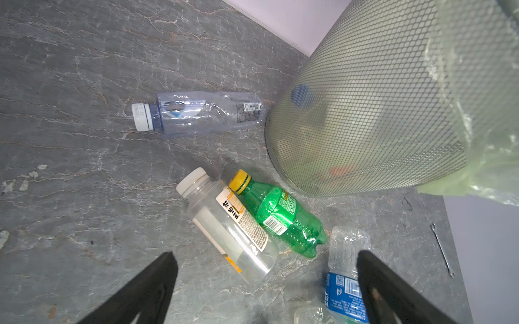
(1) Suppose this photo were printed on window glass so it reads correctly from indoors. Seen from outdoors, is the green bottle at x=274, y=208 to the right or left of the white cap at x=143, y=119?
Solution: Left
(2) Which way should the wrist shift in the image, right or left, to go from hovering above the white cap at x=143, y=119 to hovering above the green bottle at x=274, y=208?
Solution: Right
